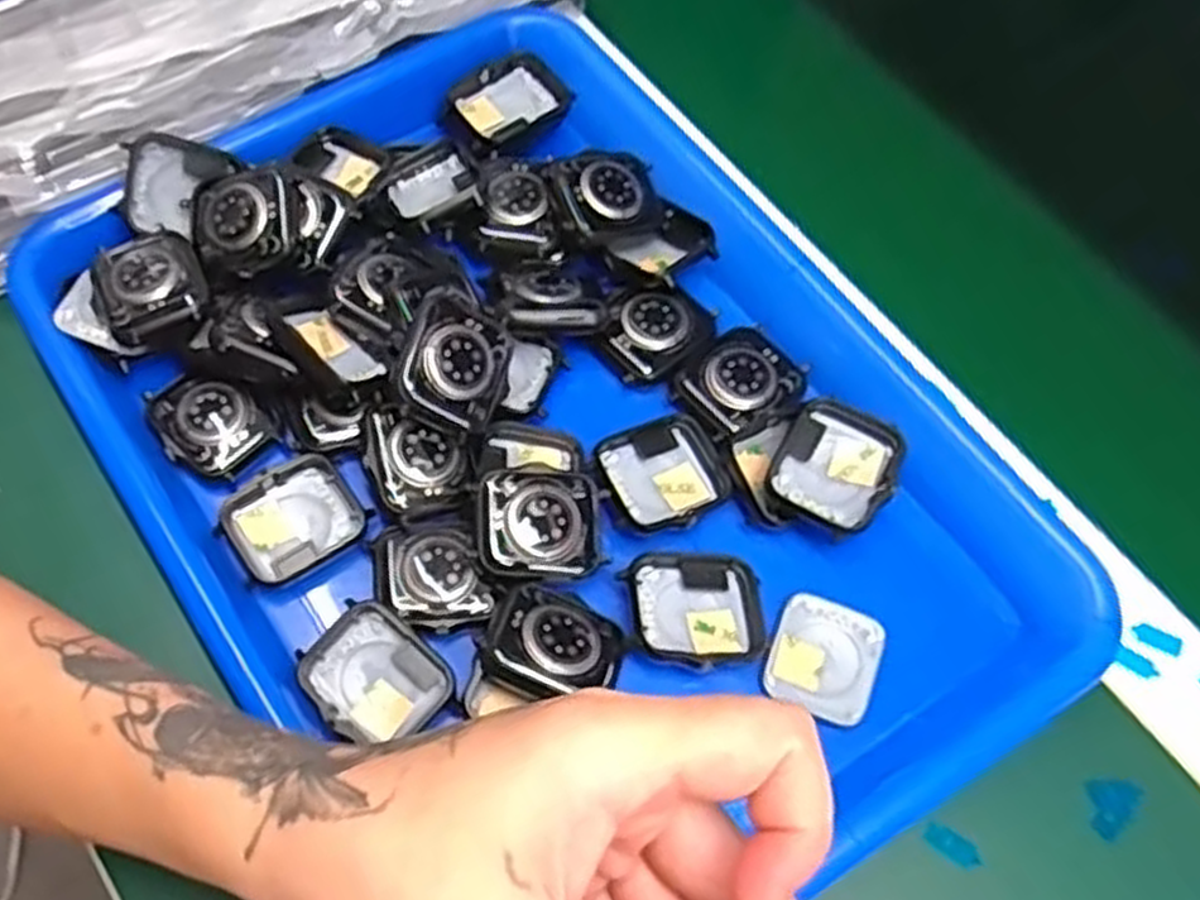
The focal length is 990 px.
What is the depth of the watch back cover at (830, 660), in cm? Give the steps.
Edge pixels: (849, 607), (813, 716)
True size ≈ 3.7 cm
Size in the image = √((849 - 813)² + (716 - 607)²) = 115 px
Depth = focal length · true size / size in the image = 990 · 3.7 / 115 = 31.9 cm
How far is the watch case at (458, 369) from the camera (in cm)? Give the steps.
Edge pixels: (474, 301), (428, 422)
True size ≈ 4.4 cm
Size in the image = √((474 - 428)² + (422 - 301)²) = 129 px
Depth = focal length · true size / size in the image = 990 · 4.4 / 129 = 33.8 cm
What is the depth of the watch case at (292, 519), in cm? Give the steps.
Edge pixels: (235, 553), (345, 482)
True size ≈ 4.4 cm
Size in the image = √((345 - 235)² + (553 - 482)²) = 131 px
Depth = focal length · true size / size in the image = 990 · 4.4 / 131 = 33.3 cm
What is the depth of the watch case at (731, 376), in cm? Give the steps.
Edge pixels: (698, 419), (781, 349)
True size ≈ 3.9 cm
Size in the image = √((781 - 698)² + (419 - 349)²) = 109 px
Depth = focal length · true size / size in the image = 990 · 3.9 / 109 = 35.4 cm
